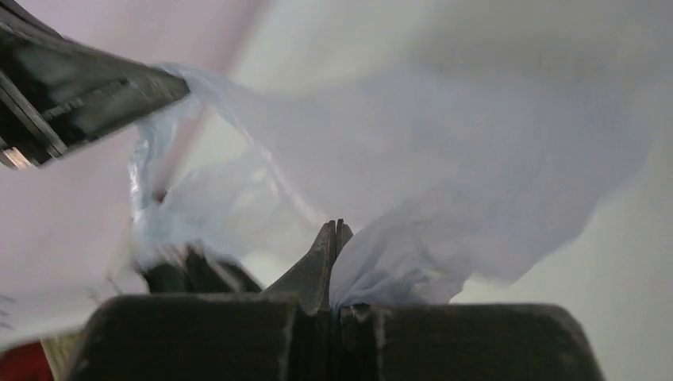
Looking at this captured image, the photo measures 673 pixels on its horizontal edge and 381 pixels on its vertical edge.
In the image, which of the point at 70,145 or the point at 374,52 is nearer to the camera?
the point at 70,145

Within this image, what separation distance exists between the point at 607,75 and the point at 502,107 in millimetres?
120

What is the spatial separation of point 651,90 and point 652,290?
225 mm

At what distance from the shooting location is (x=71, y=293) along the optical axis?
1.490 ft

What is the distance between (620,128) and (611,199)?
0.278 ft

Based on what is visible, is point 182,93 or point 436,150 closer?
point 182,93

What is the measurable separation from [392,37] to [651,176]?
39.7cm

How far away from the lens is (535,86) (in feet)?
1.46

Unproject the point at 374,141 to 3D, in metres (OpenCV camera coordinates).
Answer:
(0.056, -0.076, 0.536)

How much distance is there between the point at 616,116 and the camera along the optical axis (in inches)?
15.79

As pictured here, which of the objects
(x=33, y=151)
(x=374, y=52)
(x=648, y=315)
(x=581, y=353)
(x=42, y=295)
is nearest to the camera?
(x=581, y=353)

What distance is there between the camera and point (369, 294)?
75 millimetres

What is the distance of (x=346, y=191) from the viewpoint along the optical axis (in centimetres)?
52.7

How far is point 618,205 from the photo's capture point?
0.39m

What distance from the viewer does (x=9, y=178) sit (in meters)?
0.59

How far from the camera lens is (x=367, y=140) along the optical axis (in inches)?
21.38

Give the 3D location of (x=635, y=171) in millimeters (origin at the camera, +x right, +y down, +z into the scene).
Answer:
(337, -22, 385)
